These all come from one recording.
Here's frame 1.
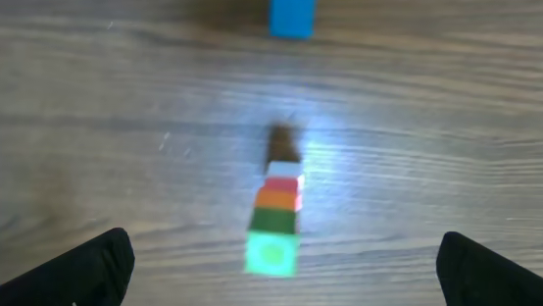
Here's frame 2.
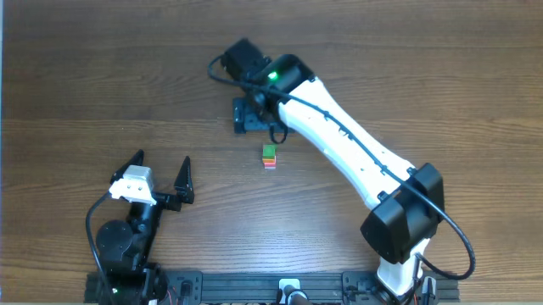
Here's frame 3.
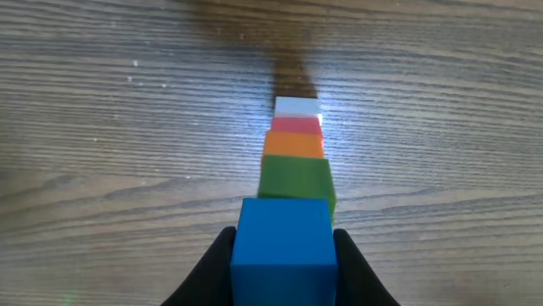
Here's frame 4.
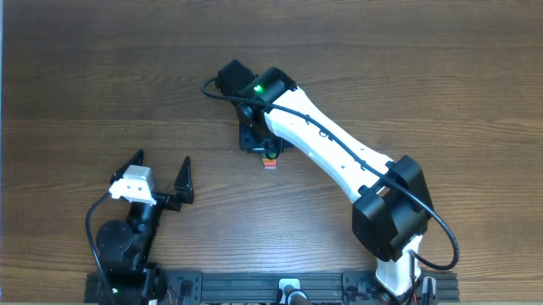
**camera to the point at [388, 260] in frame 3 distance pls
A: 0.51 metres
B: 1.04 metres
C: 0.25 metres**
C: 0.25 metres

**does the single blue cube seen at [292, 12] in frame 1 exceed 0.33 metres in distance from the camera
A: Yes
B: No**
B: No

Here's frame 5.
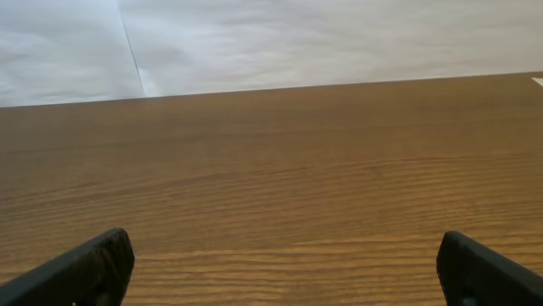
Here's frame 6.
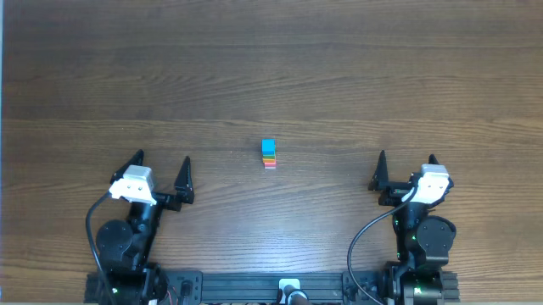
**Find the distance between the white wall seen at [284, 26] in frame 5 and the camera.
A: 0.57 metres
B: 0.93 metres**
A: 0.57 metres

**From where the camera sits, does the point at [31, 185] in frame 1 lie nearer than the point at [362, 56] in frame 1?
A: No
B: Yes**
A: No

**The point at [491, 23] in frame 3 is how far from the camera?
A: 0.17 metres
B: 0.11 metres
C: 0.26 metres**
A: 0.17 metres

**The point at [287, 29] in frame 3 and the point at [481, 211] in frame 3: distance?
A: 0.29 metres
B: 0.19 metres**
B: 0.19 metres

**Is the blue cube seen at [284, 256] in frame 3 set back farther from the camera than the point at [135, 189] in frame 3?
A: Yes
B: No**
B: No

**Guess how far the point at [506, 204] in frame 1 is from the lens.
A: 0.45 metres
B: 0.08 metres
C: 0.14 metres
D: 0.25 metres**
D: 0.25 metres

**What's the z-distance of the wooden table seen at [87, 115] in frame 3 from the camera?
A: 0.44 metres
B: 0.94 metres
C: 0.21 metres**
C: 0.21 metres

